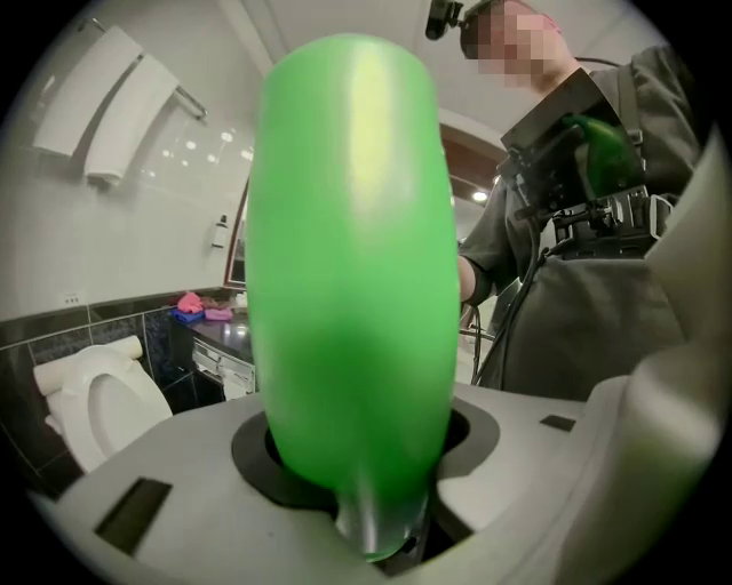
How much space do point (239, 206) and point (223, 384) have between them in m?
0.910

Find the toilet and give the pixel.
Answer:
[98, 400]

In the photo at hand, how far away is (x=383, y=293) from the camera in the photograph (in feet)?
0.137

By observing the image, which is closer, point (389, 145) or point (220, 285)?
point (389, 145)

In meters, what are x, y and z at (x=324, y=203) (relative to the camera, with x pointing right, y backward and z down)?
(-0.010, -0.039, -0.020)

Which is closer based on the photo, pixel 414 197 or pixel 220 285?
pixel 414 197

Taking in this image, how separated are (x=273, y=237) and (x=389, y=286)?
0.033m

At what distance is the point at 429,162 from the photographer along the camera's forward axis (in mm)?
46

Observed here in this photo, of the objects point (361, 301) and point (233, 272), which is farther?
point (233, 272)

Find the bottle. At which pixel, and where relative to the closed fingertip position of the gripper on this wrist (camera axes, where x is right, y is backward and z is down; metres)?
(353,229), offset (-0.010, 0.070, -0.067)

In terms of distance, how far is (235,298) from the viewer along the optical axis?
33.62 inches

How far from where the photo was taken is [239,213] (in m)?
0.815

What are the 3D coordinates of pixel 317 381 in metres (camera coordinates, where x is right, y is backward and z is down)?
(-0.012, -0.042, 0.026)

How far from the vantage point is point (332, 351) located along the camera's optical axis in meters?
0.041

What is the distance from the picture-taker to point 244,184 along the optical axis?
778 mm

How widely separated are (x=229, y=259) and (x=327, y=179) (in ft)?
3.631

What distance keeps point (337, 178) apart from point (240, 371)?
720 millimetres

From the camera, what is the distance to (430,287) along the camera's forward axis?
0.047 metres

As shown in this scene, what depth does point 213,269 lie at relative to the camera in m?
0.740
